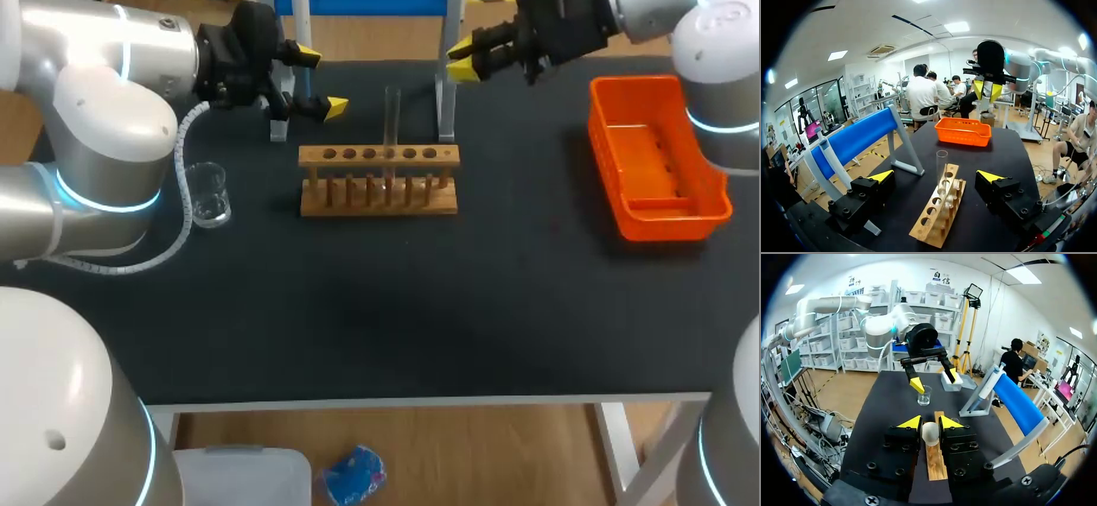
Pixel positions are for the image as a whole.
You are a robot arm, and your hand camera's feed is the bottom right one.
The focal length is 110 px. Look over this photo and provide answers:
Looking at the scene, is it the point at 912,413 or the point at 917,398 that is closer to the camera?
the point at 912,413

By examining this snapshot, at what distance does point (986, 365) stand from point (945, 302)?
1.975m

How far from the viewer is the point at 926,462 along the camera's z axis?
0.291 metres

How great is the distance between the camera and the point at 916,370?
6.962ft

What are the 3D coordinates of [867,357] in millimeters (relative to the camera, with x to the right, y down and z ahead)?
(-1276, -398, 1949)

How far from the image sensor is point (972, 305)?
1.670 metres

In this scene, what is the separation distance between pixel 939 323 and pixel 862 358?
5.224ft

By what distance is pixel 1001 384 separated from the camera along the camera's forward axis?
0.316 meters

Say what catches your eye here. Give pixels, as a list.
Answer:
- whitish stopper (930, 433)

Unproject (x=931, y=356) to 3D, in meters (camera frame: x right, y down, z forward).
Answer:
(0.000, -0.057, 0.308)

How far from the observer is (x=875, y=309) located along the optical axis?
1.755 meters

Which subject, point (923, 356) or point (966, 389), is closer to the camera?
point (923, 356)

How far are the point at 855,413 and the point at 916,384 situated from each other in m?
1.464

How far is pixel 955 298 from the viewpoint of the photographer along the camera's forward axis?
4.762 ft

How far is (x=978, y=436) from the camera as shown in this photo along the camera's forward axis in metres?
0.390

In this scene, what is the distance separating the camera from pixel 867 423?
15.09 inches

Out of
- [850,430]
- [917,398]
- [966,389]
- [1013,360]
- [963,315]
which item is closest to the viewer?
[917,398]

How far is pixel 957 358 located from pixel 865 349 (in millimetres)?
1729
